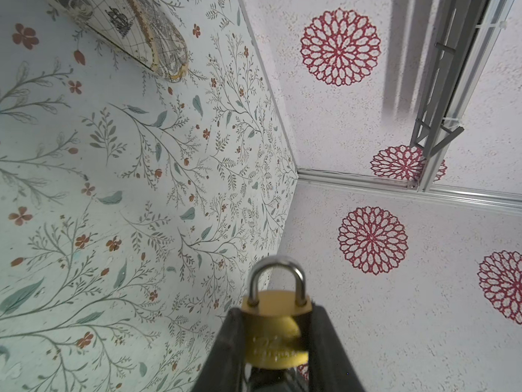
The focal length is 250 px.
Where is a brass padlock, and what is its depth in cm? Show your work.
Pixel: (275, 311)
Edges: (243, 315), (311, 309)
Size in the image = sqrt((311 - 243)**2 + (315 - 309)**2) = 68 px
True size ~ 2.3 cm
Depth = focal length * true size / size in the image = 250 * 2.3 / 68 = 8.5 cm
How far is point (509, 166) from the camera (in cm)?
63.5
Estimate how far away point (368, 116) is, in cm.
67.0
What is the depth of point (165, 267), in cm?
36.9
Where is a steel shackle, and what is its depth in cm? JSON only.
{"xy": [253, 299], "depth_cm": 9.0}
